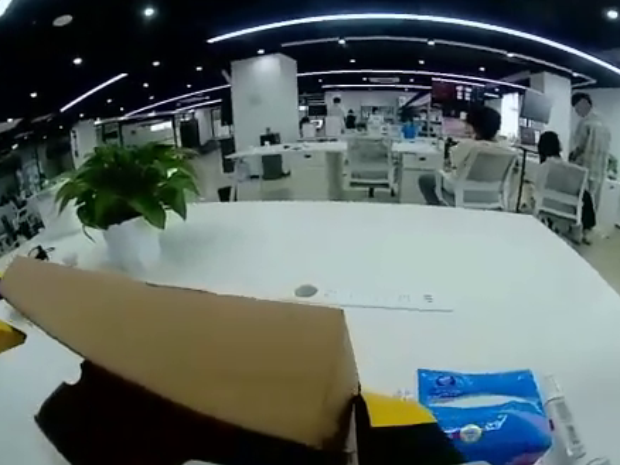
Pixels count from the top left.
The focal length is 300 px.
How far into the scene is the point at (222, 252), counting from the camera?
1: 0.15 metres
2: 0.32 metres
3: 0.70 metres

3

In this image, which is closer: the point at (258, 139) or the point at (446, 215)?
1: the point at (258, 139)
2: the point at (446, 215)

2

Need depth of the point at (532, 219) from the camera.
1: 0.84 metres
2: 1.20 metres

1

